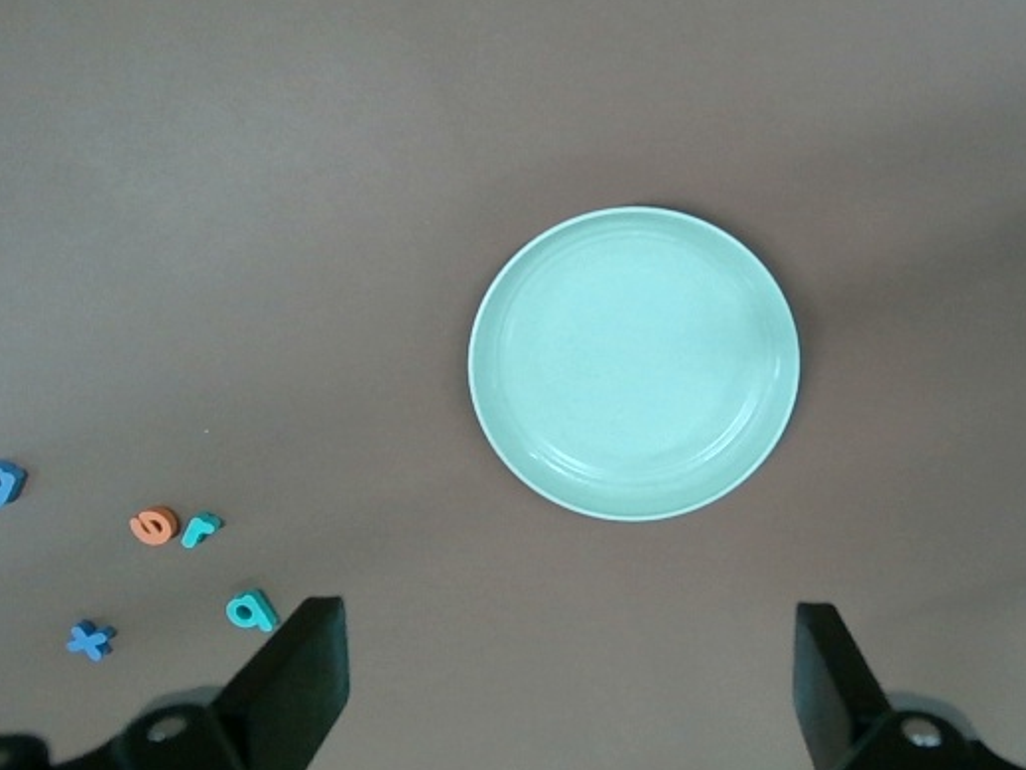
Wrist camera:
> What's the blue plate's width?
197 mm
